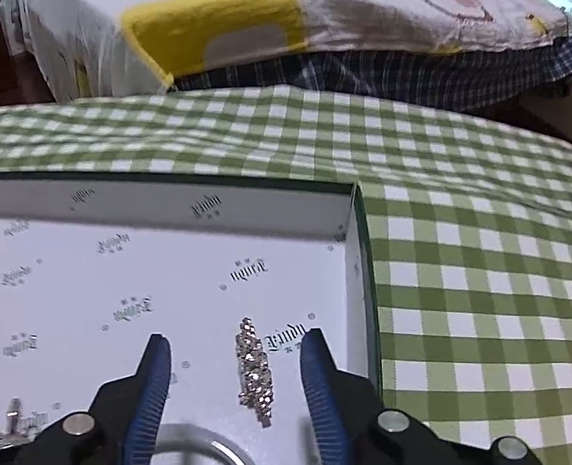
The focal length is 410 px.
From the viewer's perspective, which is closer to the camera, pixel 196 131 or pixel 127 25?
pixel 196 131

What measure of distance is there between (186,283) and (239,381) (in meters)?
0.06

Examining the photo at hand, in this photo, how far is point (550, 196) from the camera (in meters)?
0.30

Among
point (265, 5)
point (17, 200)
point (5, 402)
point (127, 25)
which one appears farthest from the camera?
point (265, 5)

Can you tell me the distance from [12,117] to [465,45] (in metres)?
0.72

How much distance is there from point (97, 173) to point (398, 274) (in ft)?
0.55

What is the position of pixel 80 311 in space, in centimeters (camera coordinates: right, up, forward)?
(-9.7, -3.7, 17.6)

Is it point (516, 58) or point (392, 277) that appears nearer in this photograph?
point (392, 277)

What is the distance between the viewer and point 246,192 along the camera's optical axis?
0.20m

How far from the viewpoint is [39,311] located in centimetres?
17.4

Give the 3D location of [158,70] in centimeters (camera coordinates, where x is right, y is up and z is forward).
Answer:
(-12.4, 16.5, 37.7)

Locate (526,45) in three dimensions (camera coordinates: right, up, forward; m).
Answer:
(0.589, 0.443, 0.787)

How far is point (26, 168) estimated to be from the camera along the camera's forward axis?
0.26 meters

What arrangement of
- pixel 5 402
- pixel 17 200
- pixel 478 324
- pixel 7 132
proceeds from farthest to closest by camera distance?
pixel 7 132, pixel 17 200, pixel 478 324, pixel 5 402

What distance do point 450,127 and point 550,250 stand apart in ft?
0.58

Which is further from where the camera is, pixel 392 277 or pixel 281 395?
pixel 392 277

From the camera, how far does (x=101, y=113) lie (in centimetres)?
34.3

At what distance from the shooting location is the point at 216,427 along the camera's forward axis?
142 mm

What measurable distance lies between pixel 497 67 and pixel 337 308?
0.83m

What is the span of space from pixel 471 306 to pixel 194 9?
38.2 centimetres

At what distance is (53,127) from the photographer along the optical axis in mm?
321

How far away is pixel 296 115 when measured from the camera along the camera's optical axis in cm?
35.7

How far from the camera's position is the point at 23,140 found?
0.975ft
